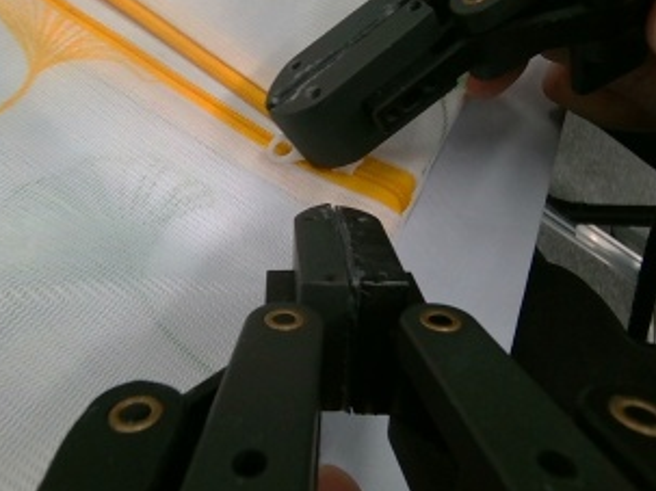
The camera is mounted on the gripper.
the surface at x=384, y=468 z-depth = 9.2 cm.
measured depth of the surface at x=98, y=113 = 10.5 cm.
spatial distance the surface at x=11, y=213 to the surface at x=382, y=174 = 9.1 cm.
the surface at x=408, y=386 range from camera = 7.1 cm.
